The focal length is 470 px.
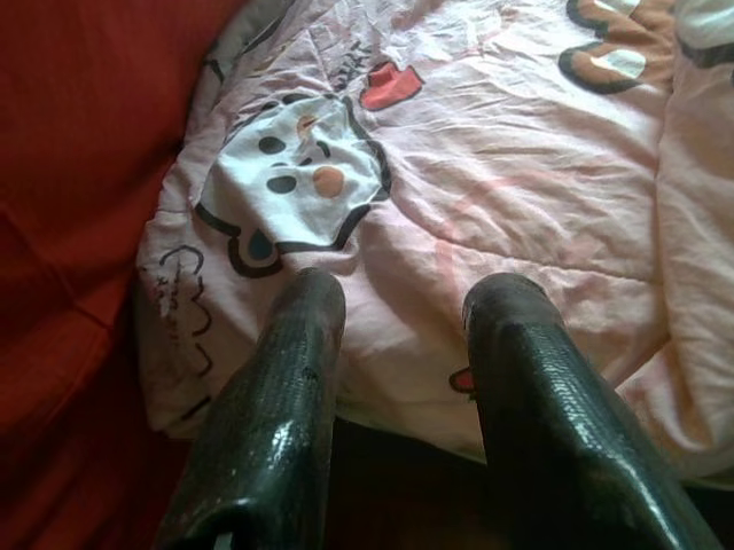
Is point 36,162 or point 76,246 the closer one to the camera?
point 36,162

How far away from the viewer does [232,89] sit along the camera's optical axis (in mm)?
511

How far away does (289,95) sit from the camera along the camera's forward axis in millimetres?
433

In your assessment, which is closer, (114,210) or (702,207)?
(702,207)

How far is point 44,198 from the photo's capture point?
0.310 metres

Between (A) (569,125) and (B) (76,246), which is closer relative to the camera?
(A) (569,125)

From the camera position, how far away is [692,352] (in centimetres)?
22.5

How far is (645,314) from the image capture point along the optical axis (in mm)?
250

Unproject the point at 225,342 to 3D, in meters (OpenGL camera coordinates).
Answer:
(-0.116, -0.054, -0.374)

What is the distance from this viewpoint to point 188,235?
400 mm

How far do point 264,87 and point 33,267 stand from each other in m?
0.259

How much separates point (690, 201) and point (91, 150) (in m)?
0.398

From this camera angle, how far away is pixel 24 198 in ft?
0.954

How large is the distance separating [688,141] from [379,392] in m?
0.241

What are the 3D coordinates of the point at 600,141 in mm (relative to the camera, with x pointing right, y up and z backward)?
(156, 90, -310)

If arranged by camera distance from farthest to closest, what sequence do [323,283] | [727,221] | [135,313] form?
[135,313], [727,221], [323,283]

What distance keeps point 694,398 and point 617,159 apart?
154 mm

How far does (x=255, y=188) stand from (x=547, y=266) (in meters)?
0.222

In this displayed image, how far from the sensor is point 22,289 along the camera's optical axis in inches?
12.50

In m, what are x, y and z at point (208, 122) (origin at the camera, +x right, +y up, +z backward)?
(-0.174, 0.167, -0.502)

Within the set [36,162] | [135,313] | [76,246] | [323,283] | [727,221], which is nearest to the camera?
[323,283]

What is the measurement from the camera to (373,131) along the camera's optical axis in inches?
15.35

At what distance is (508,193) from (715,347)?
0.487 ft
